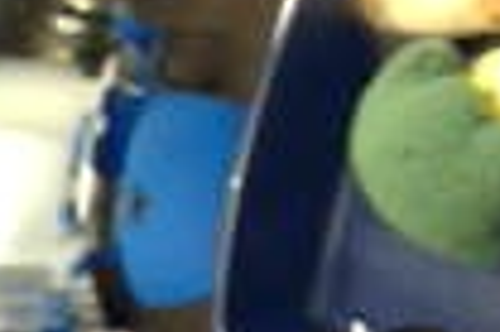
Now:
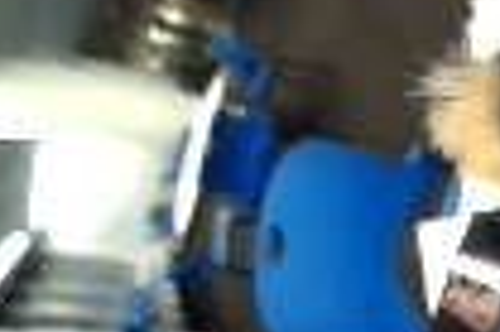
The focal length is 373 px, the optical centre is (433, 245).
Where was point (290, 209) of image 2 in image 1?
[153, 167]
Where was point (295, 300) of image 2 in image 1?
[163, 259]
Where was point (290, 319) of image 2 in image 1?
[154, 277]
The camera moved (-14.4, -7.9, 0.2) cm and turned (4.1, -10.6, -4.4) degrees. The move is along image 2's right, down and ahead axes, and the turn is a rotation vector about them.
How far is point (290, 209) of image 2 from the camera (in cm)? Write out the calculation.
Match in image 1: (153, 167)
Lens distortion: too large to triangulate
Depth ≈ 77.8 cm
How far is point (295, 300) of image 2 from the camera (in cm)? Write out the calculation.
Match in image 1: (163, 259)
Lens distortion: too large to triangulate
Depth ≈ 73.0 cm
